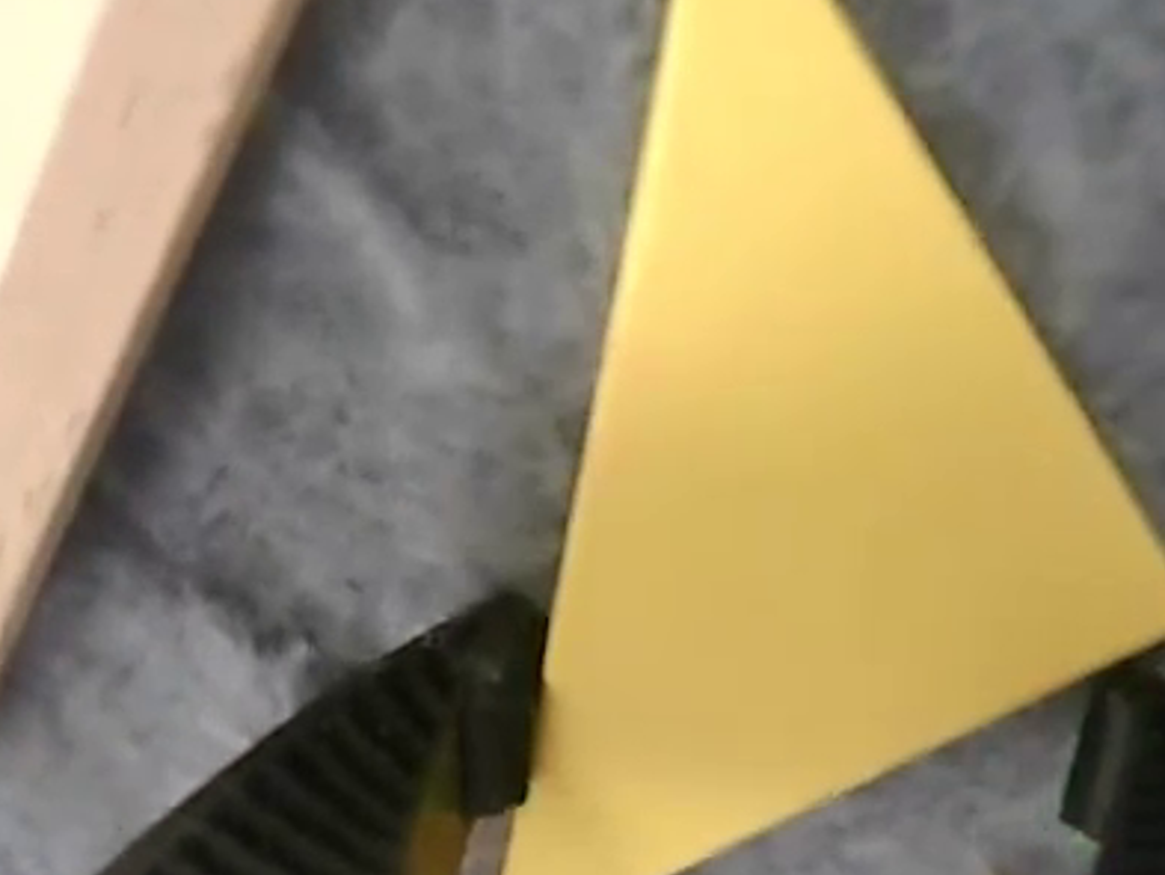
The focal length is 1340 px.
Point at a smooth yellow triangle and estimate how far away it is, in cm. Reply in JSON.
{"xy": [864, 532], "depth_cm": 21.5}
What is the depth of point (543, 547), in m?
0.239
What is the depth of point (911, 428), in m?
0.210
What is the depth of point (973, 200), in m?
0.205
